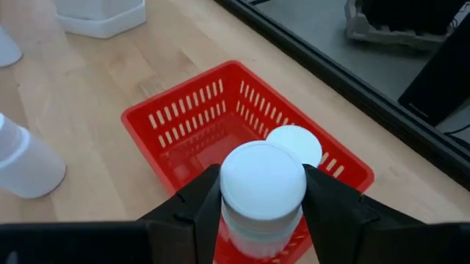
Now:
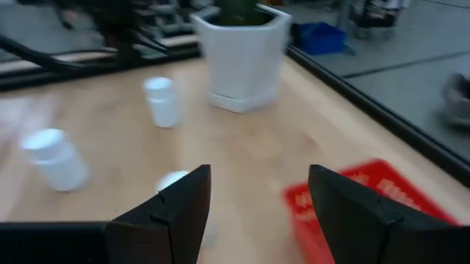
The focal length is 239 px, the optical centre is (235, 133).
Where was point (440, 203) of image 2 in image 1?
[303, 100]
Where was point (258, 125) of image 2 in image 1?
[127, 49]
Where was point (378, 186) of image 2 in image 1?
[239, 91]
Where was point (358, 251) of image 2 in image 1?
on the gripper
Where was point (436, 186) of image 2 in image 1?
[302, 85]
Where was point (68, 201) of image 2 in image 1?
out of view
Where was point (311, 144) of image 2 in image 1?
[185, 62]
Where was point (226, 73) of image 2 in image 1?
out of view
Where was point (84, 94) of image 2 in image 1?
out of view
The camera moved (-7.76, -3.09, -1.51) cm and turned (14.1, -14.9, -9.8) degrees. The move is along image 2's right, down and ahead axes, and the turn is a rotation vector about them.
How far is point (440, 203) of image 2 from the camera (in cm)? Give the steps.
In image 1: (303, 100)
Lens distortion: small
With the camera's turn undone = (303, 100) rotated by (-14.1, 14.9, 9.8) degrees = (378, 178)
Parallax in x = 378 - 440 = -62 px
Pixels from centre = 378 - 235 = 143 px
Depth = (focal length * move right - pixels from centre * move ahead) / parallax = (239 * (-7.76) - 143 * (-1.51)) / (-62) = (-1854.64 - (-215.93)) / (-62) = -1638.71 / (-62) = 26.4 cm
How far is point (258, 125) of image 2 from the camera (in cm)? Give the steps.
In image 1: (127, 49)
Lens distortion: small
With the camera's turn undone = (127, 49) rotated by (-14.1, 14.9, 9.8) degrees = (208, 105)
Parallax in x = 208 - 258 = -50 px
Pixels from centre = 208 - 235 = -27 px
Depth = (focal length * move right - pixels from centre * move ahead) / parallax = (239 * (-7.76) - (-27) * (-1.51)) / (-50) = (-1854.64 - 40.77) / (-50) = -1895.41 / (-50) = 37.9 cm
